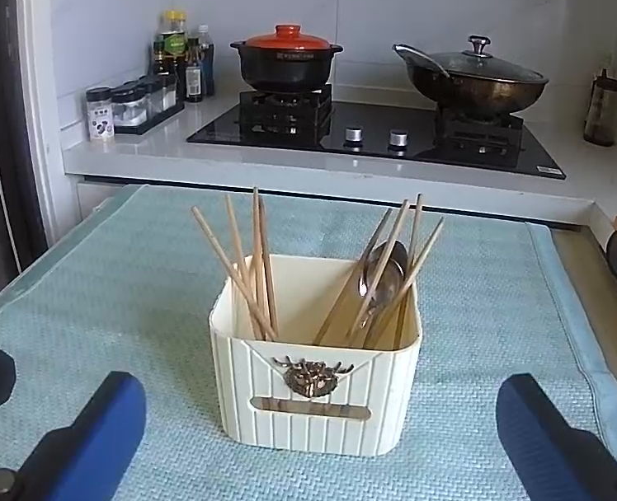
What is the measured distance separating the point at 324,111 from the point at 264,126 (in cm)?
15.8

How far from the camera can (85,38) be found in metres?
0.943

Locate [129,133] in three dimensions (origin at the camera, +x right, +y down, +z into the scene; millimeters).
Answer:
(-388, -251, 1033)

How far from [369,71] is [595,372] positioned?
1.044 m

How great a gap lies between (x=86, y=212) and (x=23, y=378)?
0.610 m

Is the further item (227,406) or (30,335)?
(30,335)

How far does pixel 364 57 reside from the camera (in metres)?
1.298

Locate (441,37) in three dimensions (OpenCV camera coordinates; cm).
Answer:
(35.3, -56.6, 123.2)

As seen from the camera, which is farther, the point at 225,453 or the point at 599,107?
the point at 599,107

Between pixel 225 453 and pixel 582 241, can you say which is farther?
pixel 582 241

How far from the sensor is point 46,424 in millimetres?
423

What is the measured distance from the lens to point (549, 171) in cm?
88.5

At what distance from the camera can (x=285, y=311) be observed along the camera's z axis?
0.474 metres

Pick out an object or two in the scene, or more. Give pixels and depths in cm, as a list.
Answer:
- lidded wok [472, 81]: 90.3 cm
- red-lidded black pot [288, 61]: 101.6 cm
- holder [317, 366]: 36.3 cm

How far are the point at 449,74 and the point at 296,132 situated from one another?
1.119ft

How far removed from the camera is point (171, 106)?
1.187 m

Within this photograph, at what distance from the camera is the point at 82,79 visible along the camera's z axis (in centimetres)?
96.5

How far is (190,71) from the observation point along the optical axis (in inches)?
50.23
